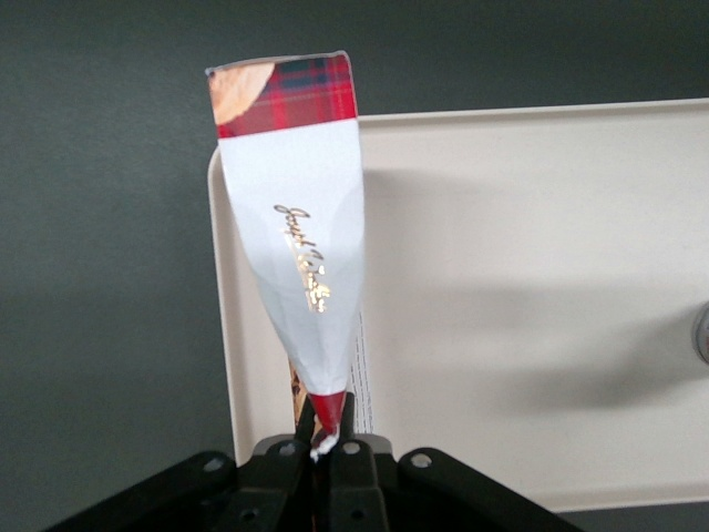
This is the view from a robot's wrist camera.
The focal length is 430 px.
**Question:** What is the depth value of the red cookie box at (296,246)? A rough figure will do. Use a full sentence.
**Answer:** Measured from the camera, the red cookie box at (296,246) is 12 centimetres away.

**Question:** camera to the tray at (532,299) distance pls
A rough figure will do. Use a full sentence.
**Answer:** Along the camera's viewing axis, the tray at (532,299) is 28 centimetres out.

**Question:** Under 12 centimetres from the camera, the spot at (189,243)?
**Answer:** no

**Question:** What is the distance between the camera and the spot at (176,402)? A rough figure will do. Use a full sentence.
**Answer:** Measured from the camera, the spot at (176,402) is 28 centimetres away.

